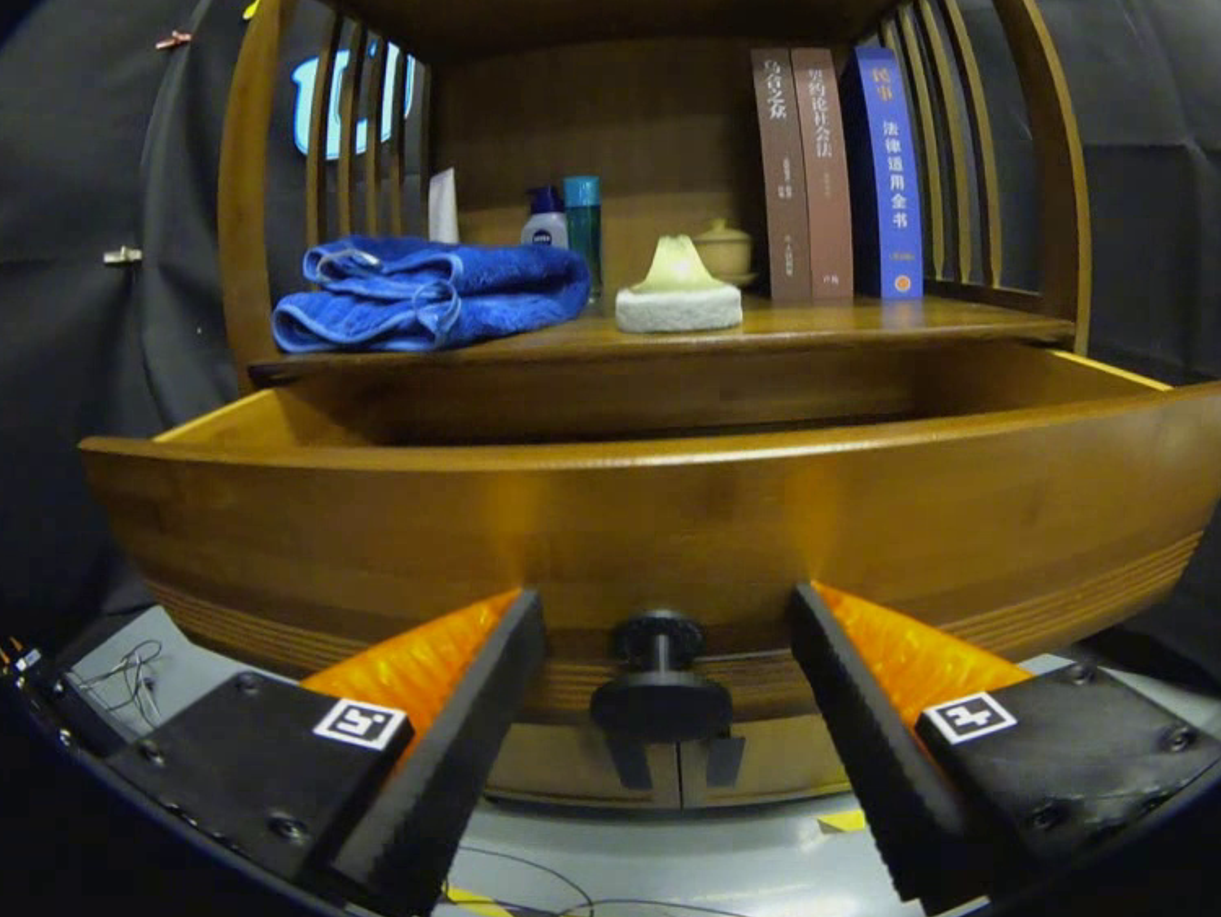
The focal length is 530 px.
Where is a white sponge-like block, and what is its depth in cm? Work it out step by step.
Pixel: (687, 310)
Edge pixels: (615, 312), (740, 305)
Size in the image = sqrt((740 - 615)**2 + (312 - 305)**2) = 125 px
True size ~ 7.0 cm
Depth = focal length * true size / size in the image = 530 * 7.0 / 125 = 29.7 cm
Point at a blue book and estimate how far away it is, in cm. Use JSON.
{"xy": [875, 98], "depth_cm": 36.9}
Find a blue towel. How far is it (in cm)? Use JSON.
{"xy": [419, 293], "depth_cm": 26.5}
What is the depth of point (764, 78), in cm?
38.2
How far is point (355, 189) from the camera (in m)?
0.39
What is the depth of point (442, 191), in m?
0.49
